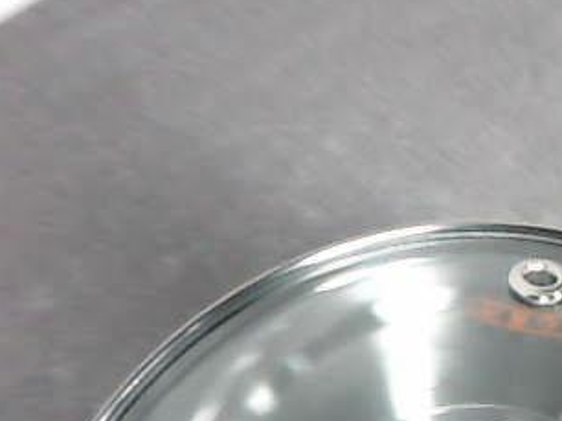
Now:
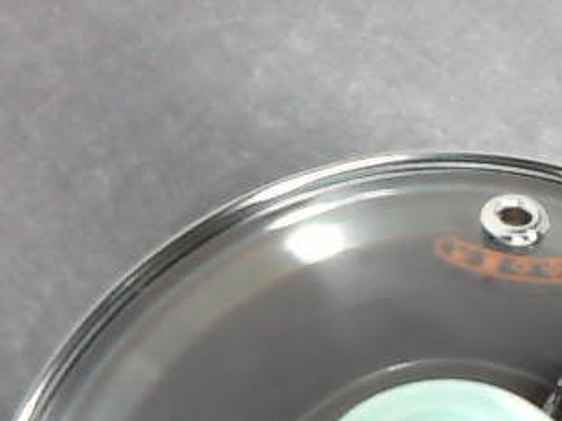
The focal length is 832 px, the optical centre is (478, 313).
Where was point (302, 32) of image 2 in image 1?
[338, 136]
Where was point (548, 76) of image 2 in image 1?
[547, 170]
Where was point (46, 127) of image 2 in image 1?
[122, 221]
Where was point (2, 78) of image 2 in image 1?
[83, 179]
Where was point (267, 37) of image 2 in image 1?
[308, 142]
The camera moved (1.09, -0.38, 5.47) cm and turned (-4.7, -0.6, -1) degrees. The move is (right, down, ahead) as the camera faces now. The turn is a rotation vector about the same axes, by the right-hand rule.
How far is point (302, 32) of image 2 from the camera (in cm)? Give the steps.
Match in image 1: (338, 136)
Lens distortion: small
Corrected for the turn = (338, 136) rotated by (4.7, 0.6, 1) degrees = (348, 61)
Disparity in x = 348 - 302 = 46 px
Pixels from centre = 348 - 478 = -130 px
Depth = (focal length * move right - pixels from centre * move ahead) / disparity = (832 * 1.09 - (-130) * 5.47) / 46 = (906.88 - (-711.1)) / 46 = 1617.98 / 46 = 35.2 cm
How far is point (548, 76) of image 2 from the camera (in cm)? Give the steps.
Match in image 1: (547, 170)
Lens distortion: small
Corrected for the turn = (547, 170) rotated by (4.7, 0.6, 1) degrees = (560, 100)
Disparity in y = 100 - 76 = 24 px
Pixels from centre = 100 - 313 = -213 px
Depth = (focal length * move down - pixels from centre * move ahead) / disparity = (832 * (-0.38) - (-213) * 5.47) / 24 = (-316.16 - (-1165.11)) / 24 = 848.95 / 24 = 35.4 cm
